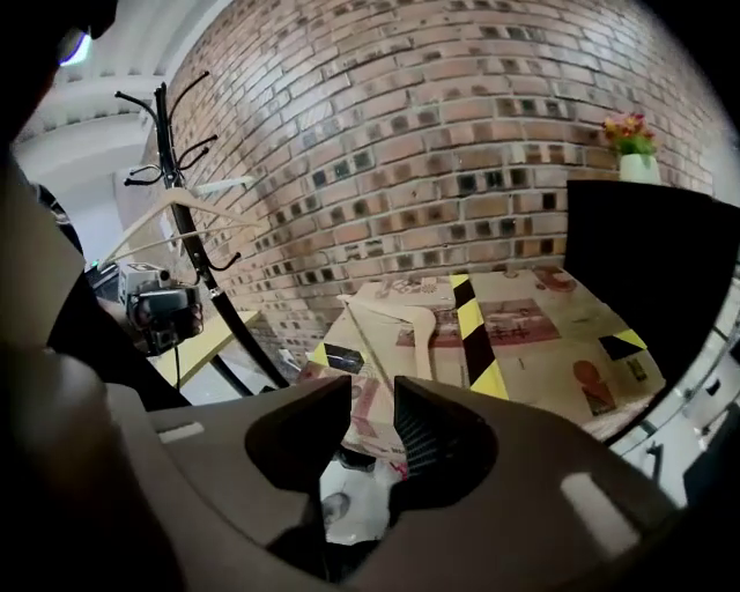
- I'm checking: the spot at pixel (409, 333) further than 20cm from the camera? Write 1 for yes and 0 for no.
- 1
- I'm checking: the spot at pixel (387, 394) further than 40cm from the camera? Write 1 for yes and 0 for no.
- 0
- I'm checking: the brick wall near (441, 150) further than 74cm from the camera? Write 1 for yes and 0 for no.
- 0
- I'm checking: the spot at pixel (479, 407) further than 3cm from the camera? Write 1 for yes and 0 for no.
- 1
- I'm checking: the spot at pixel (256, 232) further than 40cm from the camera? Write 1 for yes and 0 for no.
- 1
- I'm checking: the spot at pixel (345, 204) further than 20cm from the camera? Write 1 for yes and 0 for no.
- 1
